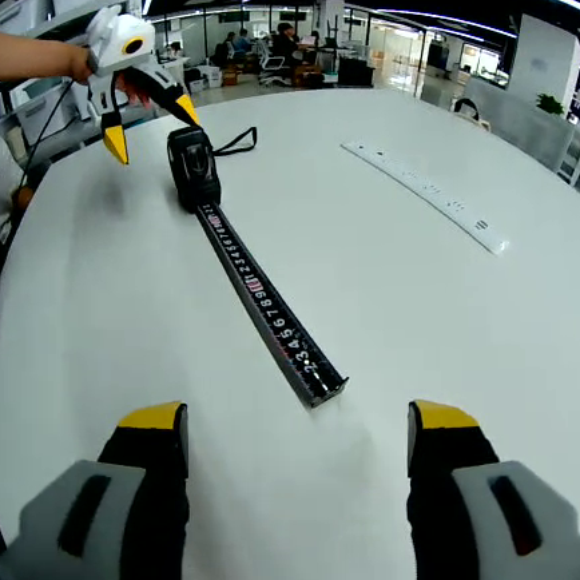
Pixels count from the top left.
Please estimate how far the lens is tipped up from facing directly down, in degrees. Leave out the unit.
38
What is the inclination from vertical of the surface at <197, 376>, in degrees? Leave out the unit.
90
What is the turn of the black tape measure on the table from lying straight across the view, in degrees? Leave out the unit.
58
